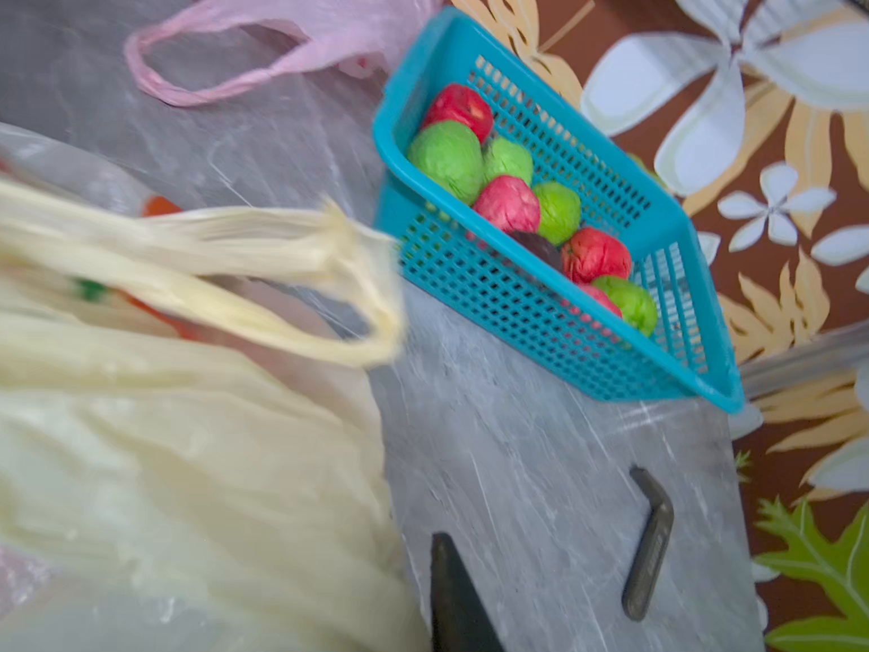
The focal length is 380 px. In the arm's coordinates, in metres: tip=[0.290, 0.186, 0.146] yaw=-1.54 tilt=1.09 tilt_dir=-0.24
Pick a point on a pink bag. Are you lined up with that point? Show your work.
Pink bag: at (358, 36)
Spot straight below the gripper: (286, 573)
Gap right in the picture ~ -0.021 m, ignoring height (the point only appears right of the landing spot because of the viewpoint)
Gap up in the picture ~ 0.336 m
Picture right, in the arm's axes = (cos(yaw), sin(yaw)) = (cos(-1.54), sin(-1.54)) = (0.031, -1.000)
Picture up, in the arm's axes = (-sin(yaw), cos(yaw)) = (1.000, 0.031)
Move = gap right * picture right + gap up * picture up = -0.021 * (0.031, -1.000) + 0.336 * (1.000, 0.031) = (0.335, 0.031) m
New position = tip + move = (0.290, 0.186) + (0.335, 0.031) = (0.625, 0.217) m
Distance to move = sqrt(0.335**2 + 0.031**2) = 0.336 m
Lined up (within 0.02 m)? 0.336 >= 0.02, so no
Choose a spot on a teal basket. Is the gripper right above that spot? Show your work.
Teal basket: at (460, 260)
Spot straight below the gripper: (286, 573)
Gap right in the picture ~ 0.083 m
Gap up in the picture ~ 0.189 m
Picture right, in the arm's axes = (cos(yaw), sin(yaw)) = (cos(-1.54), sin(-1.54)) = (0.031, -1.000)
Picture up, in the arm's axes = (-sin(yaw), cos(yaw)) = (1.000, 0.031)
Move = gap right * picture right + gap up * picture up = 0.083 * (0.031, -1.000) + 0.189 * (1.000, 0.031) = (0.192, -0.077) m
New position = tip + move = (0.290, 0.186) + (0.192, -0.077) = (0.482, 0.109) m
Distance to move = sqrt(0.192**2 + (-0.077)**2) = 0.207 m
Lined up (within 0.02 m)? 0.207 >= 0.02, so no
